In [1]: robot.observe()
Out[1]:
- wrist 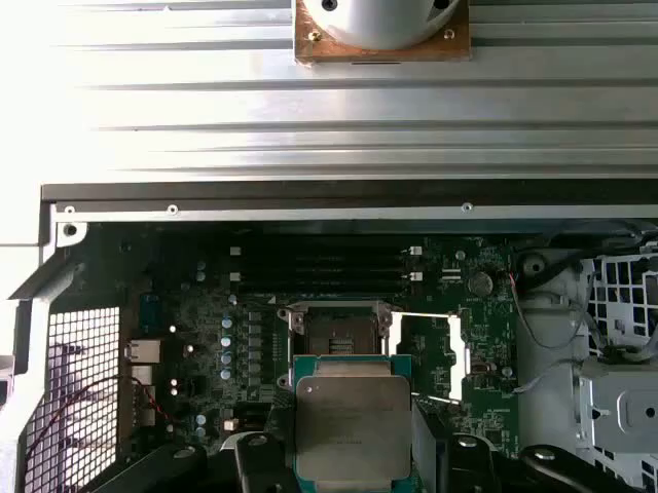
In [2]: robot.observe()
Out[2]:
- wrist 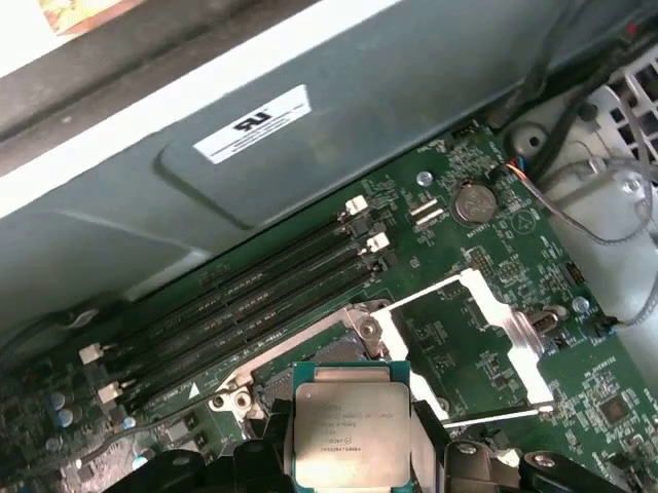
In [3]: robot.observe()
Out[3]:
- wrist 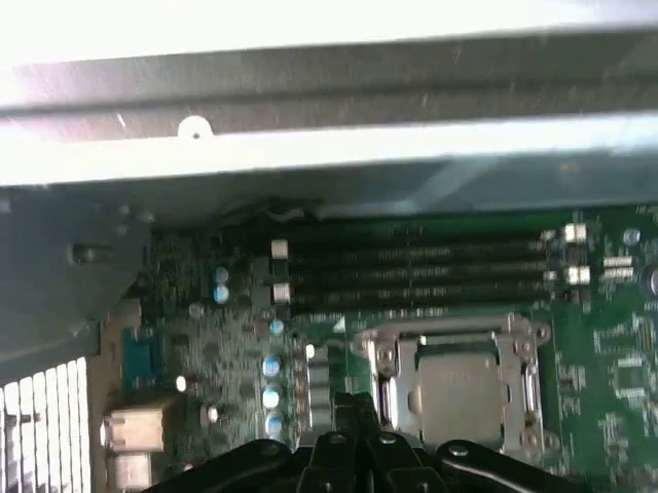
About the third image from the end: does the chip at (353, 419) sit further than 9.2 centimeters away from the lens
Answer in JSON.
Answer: {"estimate": true}
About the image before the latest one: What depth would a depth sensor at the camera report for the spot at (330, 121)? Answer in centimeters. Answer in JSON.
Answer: {"estimate_cm": 12.5}
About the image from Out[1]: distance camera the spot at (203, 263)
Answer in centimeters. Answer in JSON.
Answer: {"estimate_cm": 33.9}
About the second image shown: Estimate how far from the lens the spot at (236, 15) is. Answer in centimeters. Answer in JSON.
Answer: {"estimate_cm": 6.0}
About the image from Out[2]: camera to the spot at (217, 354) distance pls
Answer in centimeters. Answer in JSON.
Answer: {"estimate_cm": 20.0}
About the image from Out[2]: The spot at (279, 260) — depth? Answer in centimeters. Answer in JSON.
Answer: {"estimate_cm": 20.5}
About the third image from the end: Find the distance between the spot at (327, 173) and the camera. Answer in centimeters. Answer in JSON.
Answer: {"estimate_cm": 35.8}
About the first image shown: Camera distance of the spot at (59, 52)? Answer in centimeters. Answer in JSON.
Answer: {"estimate_cm": 37.4}
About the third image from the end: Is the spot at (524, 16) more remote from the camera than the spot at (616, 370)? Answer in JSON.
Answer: {"estimate": true}
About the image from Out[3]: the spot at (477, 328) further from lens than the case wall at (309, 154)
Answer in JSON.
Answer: {"estimate": true}
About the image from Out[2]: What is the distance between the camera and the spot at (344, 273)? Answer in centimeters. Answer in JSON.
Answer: {"estimate_cm": 20.5}
